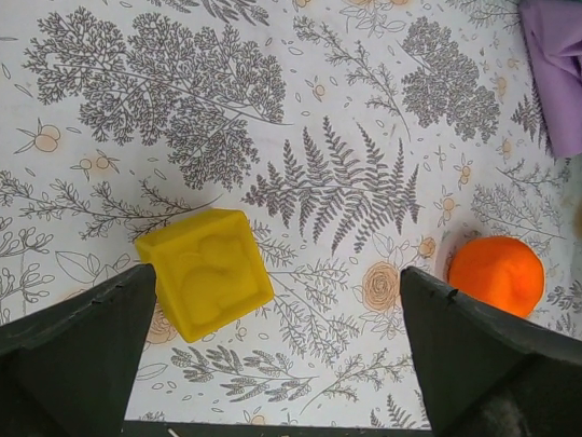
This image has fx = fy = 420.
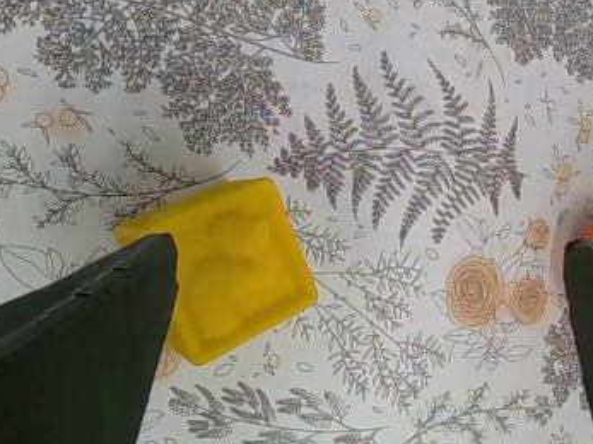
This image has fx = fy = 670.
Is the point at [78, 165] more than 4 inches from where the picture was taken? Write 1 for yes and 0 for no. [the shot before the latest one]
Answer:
1
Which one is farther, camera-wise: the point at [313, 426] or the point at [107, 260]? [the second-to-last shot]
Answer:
I think the point at [313, 426].
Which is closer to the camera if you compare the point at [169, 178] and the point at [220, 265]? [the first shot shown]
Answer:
The nearer one is the point at [220, 265].
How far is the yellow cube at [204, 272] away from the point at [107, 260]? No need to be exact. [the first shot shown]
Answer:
Around 3 inches, point to point.
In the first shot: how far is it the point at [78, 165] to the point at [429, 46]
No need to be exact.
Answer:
About 11 inches.
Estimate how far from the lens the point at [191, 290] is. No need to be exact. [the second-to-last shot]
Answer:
8 inches from the camera.
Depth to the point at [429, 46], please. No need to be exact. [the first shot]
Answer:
14 inches from the camera.
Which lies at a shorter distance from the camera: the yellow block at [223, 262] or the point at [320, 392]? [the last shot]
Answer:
Should be the yellow block at [223, 262].
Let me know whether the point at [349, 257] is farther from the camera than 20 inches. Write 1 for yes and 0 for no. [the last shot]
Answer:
0
